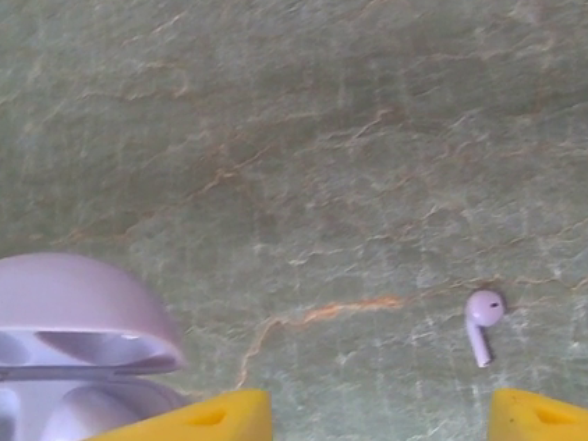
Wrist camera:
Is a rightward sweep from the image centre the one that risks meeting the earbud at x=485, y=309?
yes
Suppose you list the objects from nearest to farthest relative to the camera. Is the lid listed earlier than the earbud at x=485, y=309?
yes
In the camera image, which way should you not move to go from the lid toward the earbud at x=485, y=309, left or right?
left
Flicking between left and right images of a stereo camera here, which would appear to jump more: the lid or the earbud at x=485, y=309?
the lid
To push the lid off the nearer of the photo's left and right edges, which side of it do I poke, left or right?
right
